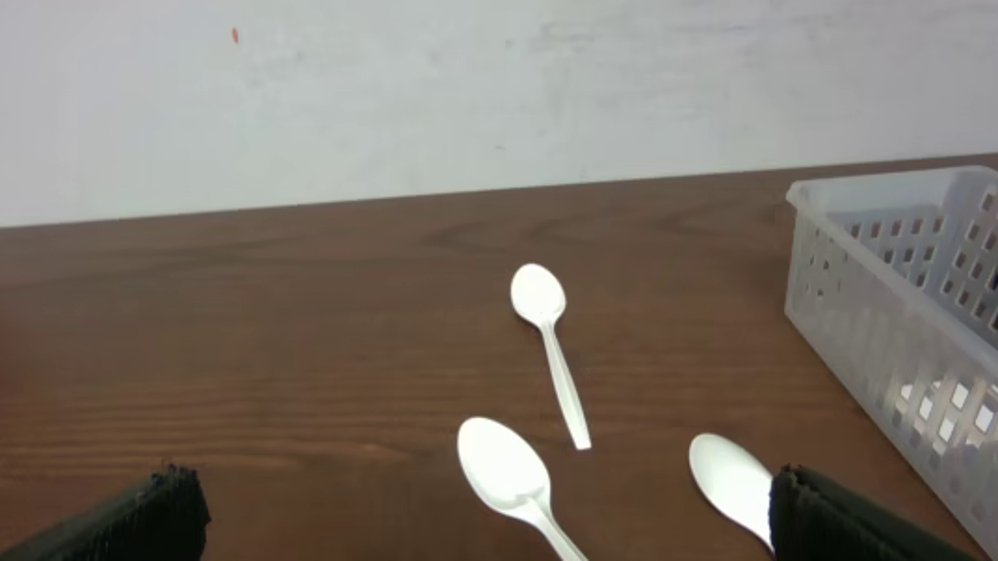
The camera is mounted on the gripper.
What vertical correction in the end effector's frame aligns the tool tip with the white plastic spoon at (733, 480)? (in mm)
It's 137 mm down.
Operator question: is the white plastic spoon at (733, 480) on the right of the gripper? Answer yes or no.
yes
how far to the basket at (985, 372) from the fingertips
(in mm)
Roughly 239 mm.
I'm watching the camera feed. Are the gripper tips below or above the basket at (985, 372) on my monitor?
In the shot, the gripper tips are below the basket at (985, 372).
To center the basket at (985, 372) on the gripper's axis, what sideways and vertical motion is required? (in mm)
Go 196 mm right and 59 mm down.
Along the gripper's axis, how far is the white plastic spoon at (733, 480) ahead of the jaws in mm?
The white plastic spoon at (733, 480): 147 mm.
